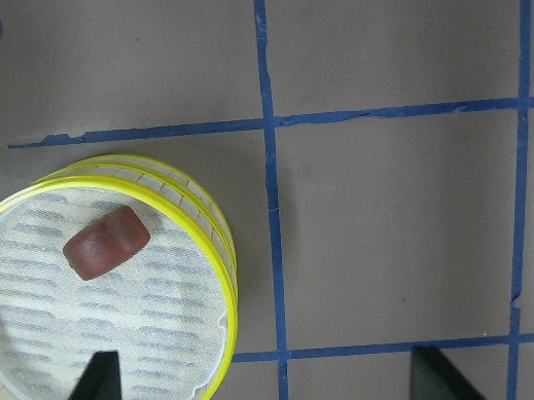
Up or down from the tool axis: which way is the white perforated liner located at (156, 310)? For pointing at the white perforated liner located at (156, 310), the required vertical shift in the gripper's frame is down.
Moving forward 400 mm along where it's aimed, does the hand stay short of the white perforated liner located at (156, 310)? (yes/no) no
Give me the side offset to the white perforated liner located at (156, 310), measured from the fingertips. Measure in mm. The side offset from the fingertips to the white perforated liner located at (156, 310) works out to 70 mm to the left.
